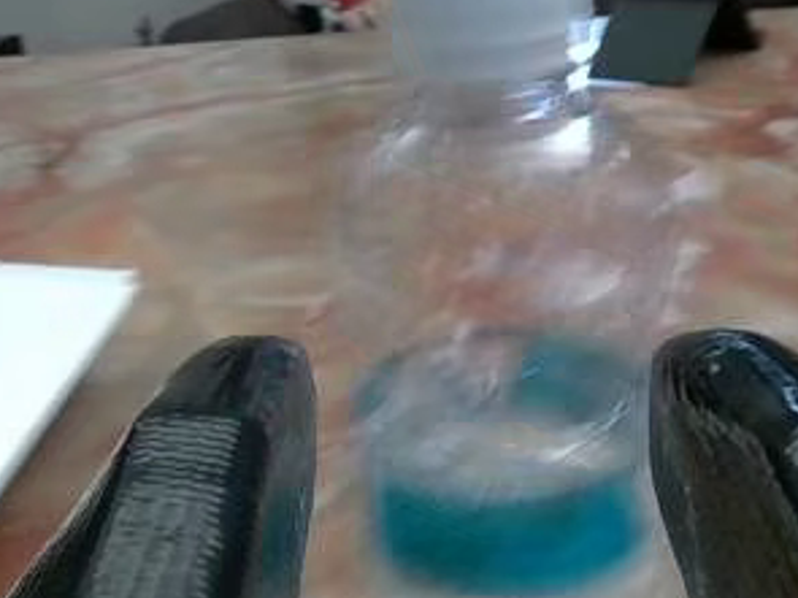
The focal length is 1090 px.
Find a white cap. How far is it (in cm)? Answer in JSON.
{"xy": [485, 6], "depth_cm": 15.2}
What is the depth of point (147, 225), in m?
0.487
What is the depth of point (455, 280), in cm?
16.4
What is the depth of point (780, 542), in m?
0.070
